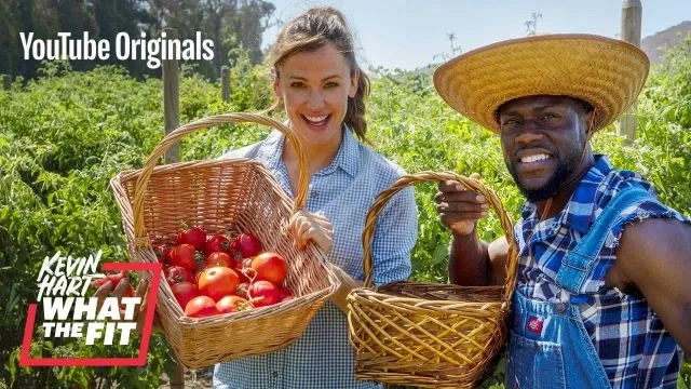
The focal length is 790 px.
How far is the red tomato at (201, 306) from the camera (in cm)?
180.0
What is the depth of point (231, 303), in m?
1.834
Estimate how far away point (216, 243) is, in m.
2.227
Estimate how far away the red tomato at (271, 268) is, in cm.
198.2
